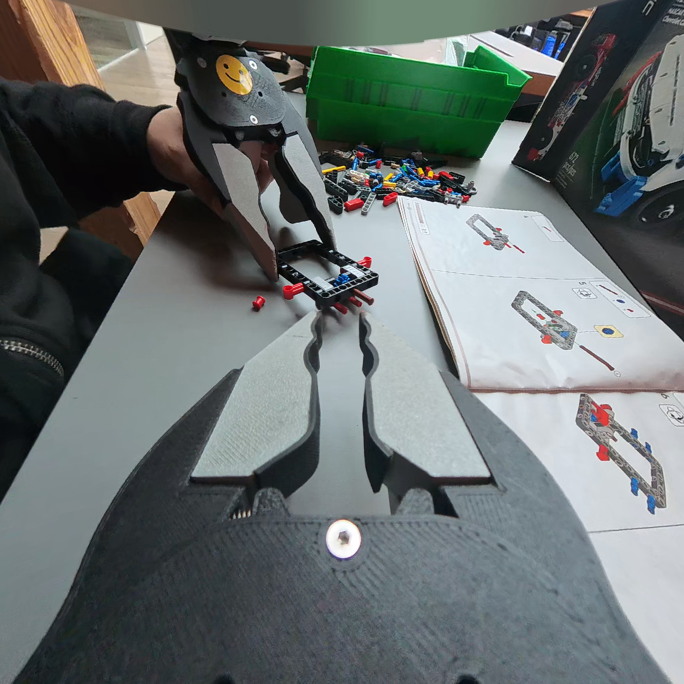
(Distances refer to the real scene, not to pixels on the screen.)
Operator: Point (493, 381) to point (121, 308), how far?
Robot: 27.4 cm
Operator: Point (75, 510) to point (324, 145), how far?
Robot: 48.4 cm
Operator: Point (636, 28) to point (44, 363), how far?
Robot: 64.0 cm
